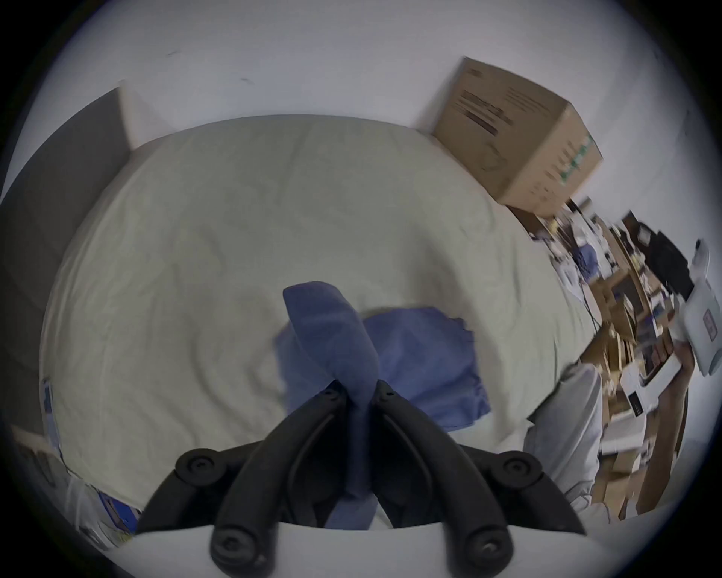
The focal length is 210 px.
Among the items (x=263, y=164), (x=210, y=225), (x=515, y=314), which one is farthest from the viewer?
(x=263, y=164)

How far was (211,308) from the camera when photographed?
257 millimetres

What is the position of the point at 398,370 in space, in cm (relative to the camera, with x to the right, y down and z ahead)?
(4.6, 10.1, 25.5)

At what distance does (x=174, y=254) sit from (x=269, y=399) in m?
0.29

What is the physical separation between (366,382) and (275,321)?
210 mm

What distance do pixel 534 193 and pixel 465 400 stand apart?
2.801 ft

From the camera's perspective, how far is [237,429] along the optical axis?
0.632ft

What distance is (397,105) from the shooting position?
75.8 centimetres

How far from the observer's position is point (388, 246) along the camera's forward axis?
385mm

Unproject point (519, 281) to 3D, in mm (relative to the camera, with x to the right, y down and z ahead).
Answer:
(397, -22, 444)

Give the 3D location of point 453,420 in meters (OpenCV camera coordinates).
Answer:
(0.127, 0.180, 0.241)

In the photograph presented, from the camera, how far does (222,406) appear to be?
7.92 inches

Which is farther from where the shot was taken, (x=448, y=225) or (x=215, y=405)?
(x=448, y=225)

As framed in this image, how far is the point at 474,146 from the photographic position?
2.240 feet

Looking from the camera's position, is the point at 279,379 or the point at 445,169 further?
the point at 445,169

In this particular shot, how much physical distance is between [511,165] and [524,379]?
697 millimetres

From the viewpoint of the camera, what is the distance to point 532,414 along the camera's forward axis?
0.919ft

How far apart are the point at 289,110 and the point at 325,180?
0.61m

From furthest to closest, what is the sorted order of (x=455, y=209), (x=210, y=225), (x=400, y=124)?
1. (x=400, y=124)
2. (x=455, y=209)
3. (x=210, y=225)

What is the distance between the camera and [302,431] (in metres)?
0.06

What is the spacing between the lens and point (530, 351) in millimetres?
349

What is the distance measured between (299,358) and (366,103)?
1054mm

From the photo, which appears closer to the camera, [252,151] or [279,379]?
[279,379]
